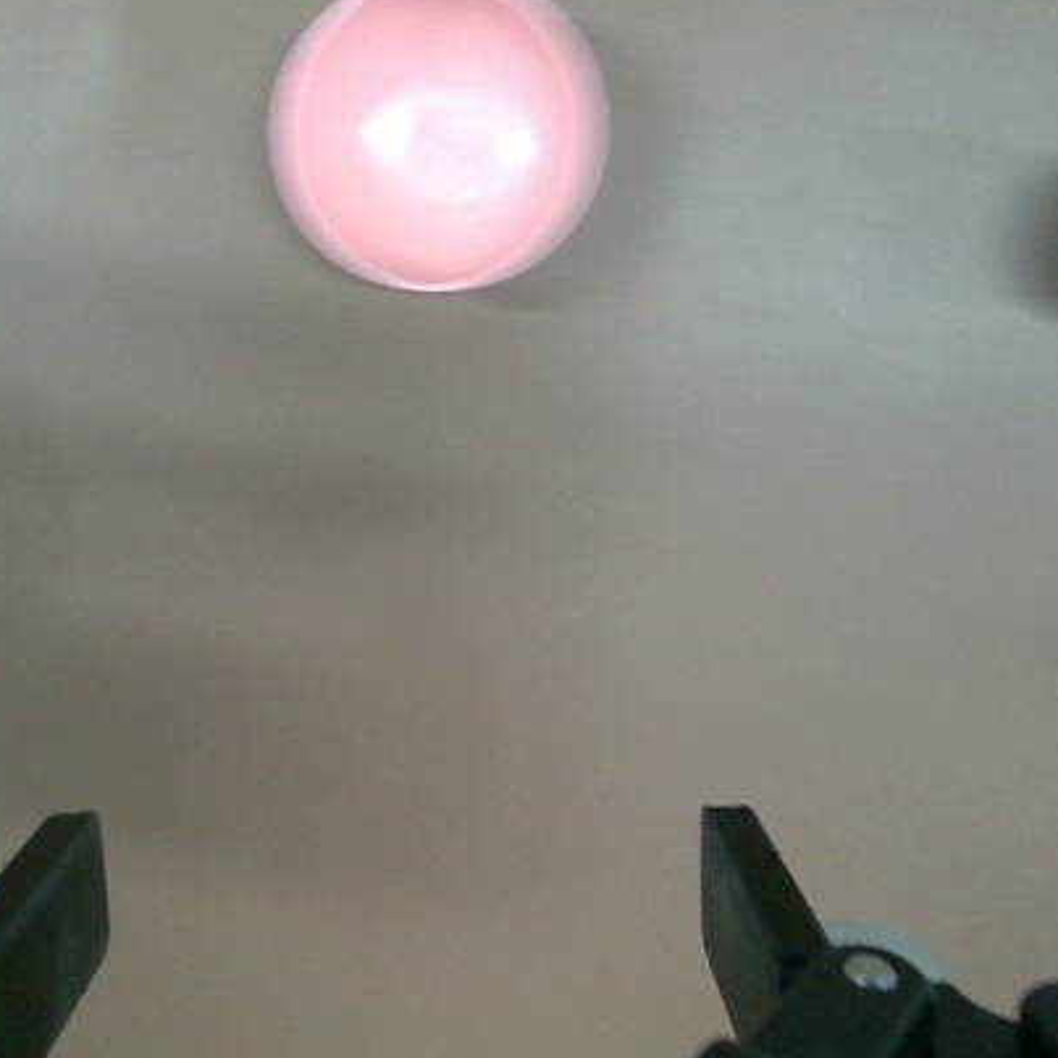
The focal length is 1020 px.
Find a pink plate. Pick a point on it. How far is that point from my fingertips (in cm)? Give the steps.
Where the fingertips would meet: pixel (406, 822), depth ≈ 16.4 cm
Pink plate: pixel (442, 106), depth ≈ 48.2 cm
Ahead = object depth − fingertip depth = 48.2 − 16.4 = 31.8 cm
Right of the fingertips ≈ -0.4 cm
Down from the fingertips ≈ -22.4 cm
Distance = √(ahead² + right² + down²) = √(31.8² + (-0.4)² + (-22.4)²) = 38.9 cm
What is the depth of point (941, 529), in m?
0.497
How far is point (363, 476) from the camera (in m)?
0.526
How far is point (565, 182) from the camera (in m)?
0.460
